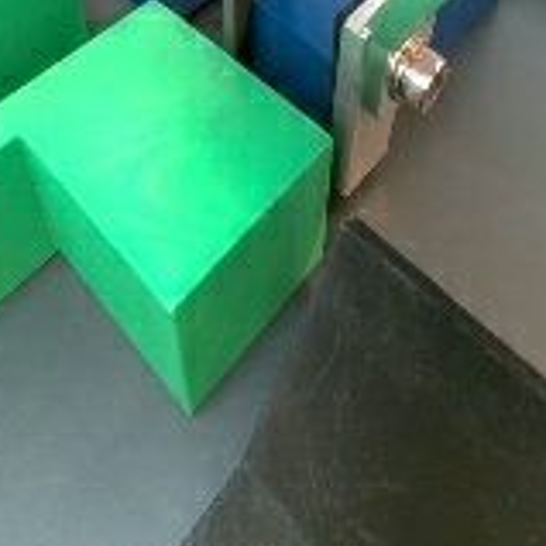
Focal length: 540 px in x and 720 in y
Query: how far away is the green block at (80, 187) from the camera in this shot
Result: 105 millimeters
Query: I'd like to know the distance between point (516, 482) and point (379, 180).
Result: 81 millimeters
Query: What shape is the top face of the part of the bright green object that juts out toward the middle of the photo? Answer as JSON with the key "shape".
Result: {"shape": "rectangle"}
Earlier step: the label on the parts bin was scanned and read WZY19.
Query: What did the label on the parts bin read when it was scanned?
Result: WZY19
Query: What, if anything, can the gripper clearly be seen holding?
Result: Nothing that can be clearly seen
Query: How far apart are point (121, 523) and the green block at (80, 187) in real space, point to point?
Result: 50 millimeters
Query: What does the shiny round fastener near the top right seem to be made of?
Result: It seems to be made of metal.
